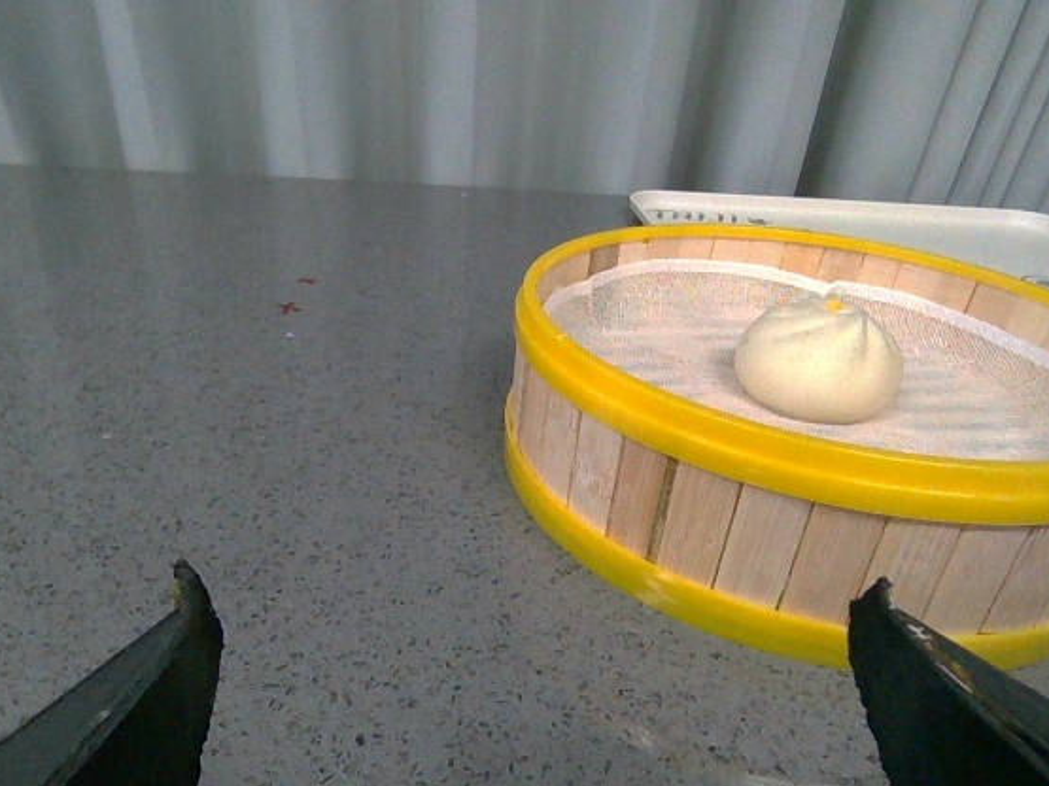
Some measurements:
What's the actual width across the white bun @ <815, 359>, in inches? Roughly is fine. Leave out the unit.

2

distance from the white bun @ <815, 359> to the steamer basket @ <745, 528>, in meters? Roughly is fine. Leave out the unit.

0.10

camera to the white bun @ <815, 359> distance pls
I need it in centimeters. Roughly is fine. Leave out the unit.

27

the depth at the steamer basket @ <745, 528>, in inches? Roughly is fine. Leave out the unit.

8

